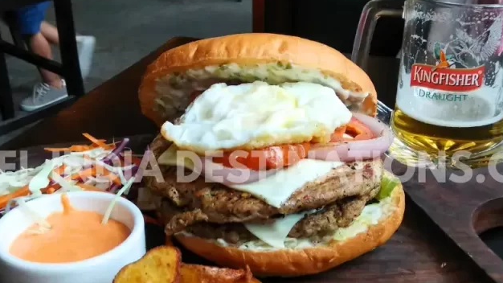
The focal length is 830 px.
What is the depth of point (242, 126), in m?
0.435
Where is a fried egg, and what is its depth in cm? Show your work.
Location: (258, 116)
Opposite edges: (161, 128), (349, 109)
Apparent size = √((349 − 161)² + (128 − 109)²) = 189 px
Actual size ≈ 10.2 cm
Distance = focal length × actual size ÷ apparent size = 830 × 10.2 ÷ 189 = 44.8 cm
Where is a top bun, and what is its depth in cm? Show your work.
Location: (249, 68)
Opposite edges: (144, 75), (366, 73)
Apparent size = √((366 − 144)² + (75 − 73)²) = 222 px
Actual size ≈ 12.6 cm
Distance = focal length × actual size ÷ apparent size = 830 × 12.6 ÷ 222 = 47.1 cm
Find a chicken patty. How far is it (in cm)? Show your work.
Location: (255, 207)
Opposite edges: (149, 188), (380, 182)
Apparent size = √((380 − 149)² + (188 − 182)²) = 231 px
Actual size ≈ 12.3 cm
Distance = focal length × actual size ÷ apparent size = 830 × 12.3 ÷ 231 = 44.2 cm
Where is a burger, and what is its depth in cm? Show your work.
Location: (270, 155)
Opposite edges: (149, 66), (383, 241)
Apparent size = √((383 − 149)² + (241 − 66)²) = 292 px
Actual size ≈ 15.9 cm
Distance = focal length × actual size ÷ apparent size = 830 × 15.9 ÷ 292 = 45.2 cm
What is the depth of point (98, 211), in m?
0.458
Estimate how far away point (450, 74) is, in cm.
51.4
